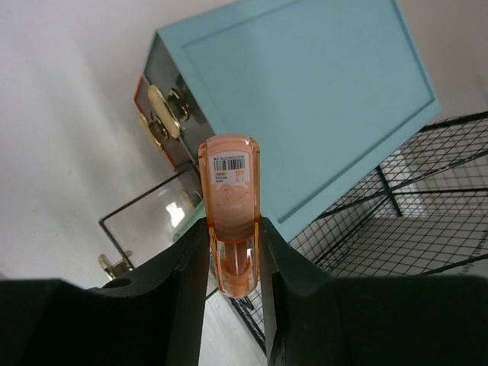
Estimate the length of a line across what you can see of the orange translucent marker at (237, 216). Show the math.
Physical span ≈ 2.3 cm
Edges: (207, 216), (259, 216)
Span in pixels = 259 − 207 = 52 px
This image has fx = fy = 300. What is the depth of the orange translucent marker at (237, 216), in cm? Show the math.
Distance from the camera = focal length × physical span / span in pixels = 300 × 2.3 / 52 = 13.3 cm
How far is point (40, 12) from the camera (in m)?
0.28
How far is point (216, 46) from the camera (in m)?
0.20
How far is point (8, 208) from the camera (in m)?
0.26
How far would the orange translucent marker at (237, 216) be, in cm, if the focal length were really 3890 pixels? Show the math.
Distance from the camera = focal length × physical span / span in pixels = 3890 × 2.3 / 52 = 172.1 cm
